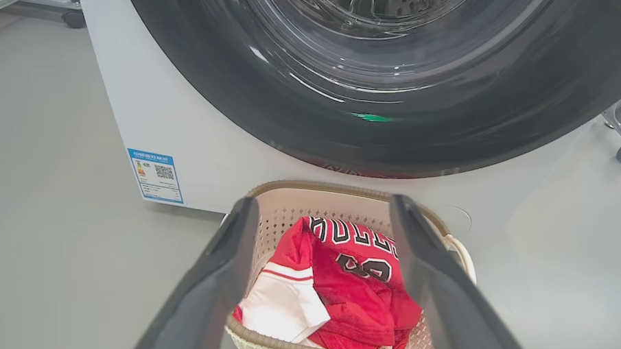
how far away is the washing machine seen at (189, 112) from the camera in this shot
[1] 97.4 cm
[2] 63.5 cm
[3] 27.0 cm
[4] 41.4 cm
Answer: [4] 41.4 cm
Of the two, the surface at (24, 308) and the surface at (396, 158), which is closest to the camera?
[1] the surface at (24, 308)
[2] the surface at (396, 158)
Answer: [2] the surface at (396, 158)
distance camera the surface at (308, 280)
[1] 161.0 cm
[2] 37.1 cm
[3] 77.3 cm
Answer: [2] 37.1 cm
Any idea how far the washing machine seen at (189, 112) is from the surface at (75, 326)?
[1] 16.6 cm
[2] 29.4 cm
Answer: [2] 29.4 cm
